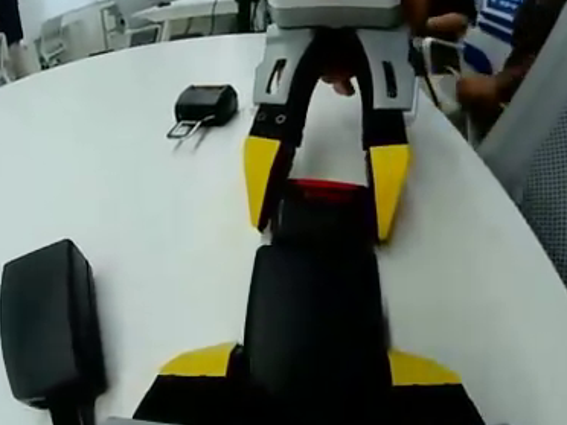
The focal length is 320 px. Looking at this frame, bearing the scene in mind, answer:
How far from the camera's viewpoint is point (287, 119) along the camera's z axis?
0.580 ft

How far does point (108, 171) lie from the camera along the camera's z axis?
23.1 centimetres

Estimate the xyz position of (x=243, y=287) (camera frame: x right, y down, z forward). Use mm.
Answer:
(-20, 36, 154)

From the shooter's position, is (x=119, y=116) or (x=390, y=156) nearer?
(x=390, y=156)

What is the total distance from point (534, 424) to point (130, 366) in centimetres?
18.2

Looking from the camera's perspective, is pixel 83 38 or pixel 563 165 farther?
pixel 83 38

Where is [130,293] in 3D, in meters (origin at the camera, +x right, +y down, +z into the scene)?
(-0.080, 0.042, 0.151)

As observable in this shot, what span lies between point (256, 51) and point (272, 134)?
36.6cm

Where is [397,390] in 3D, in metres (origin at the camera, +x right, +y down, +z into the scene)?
(0.030, 0.049, 0.075)

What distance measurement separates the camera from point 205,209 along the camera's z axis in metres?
0.20

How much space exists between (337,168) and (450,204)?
8.2 cm

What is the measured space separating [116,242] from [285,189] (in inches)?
4.20

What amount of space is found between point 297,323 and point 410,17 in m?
0.20

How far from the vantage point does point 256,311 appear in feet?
0.36

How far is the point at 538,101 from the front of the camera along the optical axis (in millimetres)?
185

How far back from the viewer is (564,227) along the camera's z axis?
165 mm

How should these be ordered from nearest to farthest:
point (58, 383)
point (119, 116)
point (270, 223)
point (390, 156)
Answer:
point (58, 383)
point (390, 156)
point (270, 223)
point (119, 116)

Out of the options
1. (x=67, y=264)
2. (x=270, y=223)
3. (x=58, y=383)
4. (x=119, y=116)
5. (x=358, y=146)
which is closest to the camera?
(x=58, y=383)

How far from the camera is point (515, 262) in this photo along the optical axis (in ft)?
0.50

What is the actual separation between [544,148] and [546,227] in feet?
0.20

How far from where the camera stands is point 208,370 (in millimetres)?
85

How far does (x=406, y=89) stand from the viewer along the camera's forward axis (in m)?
0.16

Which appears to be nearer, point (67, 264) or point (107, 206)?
point (67, 264)
